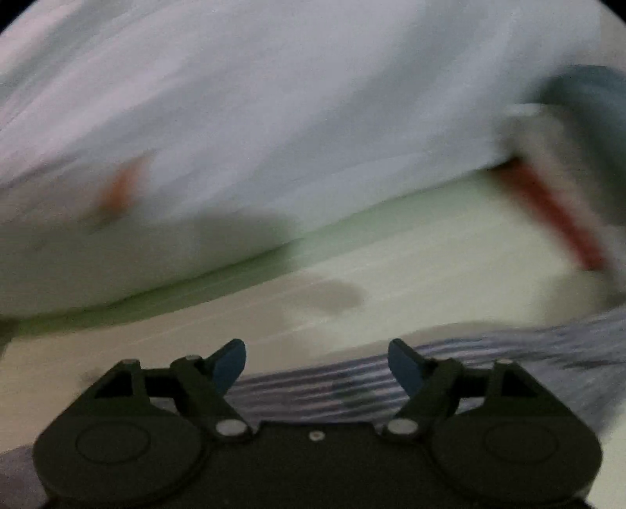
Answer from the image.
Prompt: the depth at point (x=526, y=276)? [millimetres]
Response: approx. 246 mm

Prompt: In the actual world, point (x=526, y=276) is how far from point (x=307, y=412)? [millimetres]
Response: approx. 248 mm

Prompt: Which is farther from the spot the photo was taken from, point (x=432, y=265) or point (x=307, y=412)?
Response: point (x=432, y=265)

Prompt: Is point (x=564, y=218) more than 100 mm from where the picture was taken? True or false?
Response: true

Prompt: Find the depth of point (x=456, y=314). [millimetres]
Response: approx. 233 mm

